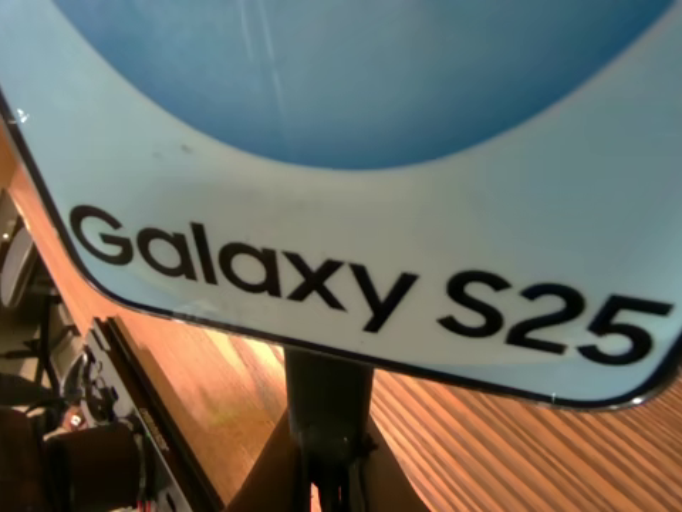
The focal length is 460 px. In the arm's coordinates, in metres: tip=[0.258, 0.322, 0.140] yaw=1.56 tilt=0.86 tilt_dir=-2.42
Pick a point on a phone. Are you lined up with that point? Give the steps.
Phone: at (448, 191)
Spot straight below the gripper: (524, 375)
Error right in the picture ≈ 0.047 m, ignoring height (the point only appears left of the landing spot because of the viewpoint)
Error up in the picture ≈ 0.031 m
Picture right, in the arm's axes = (cos(yaw), sin(yaw)) = (cos(1.56), sin(1.56)) = (0.011, 1.000)
Picture up, in the arm's axes = (-sin(yaw), cos(yaw)) = (-1.000, 0.011)
Move = error right * picture right + error up * picture up = 0.047 * (0.011, 1.000) + 0.031 * (-1.000, 0.011) = (-0.030, 0.047) m
Goal = tip + move = (0.258, 0.322) + (-0.030, 0.047) = (0.228, 0.369) m
Length of the move = sqrt((-0.030)^2 + 0.047^2) = 0.056 m
Lined up (within 0.02 m)? 0.056 >= 0.02, so no
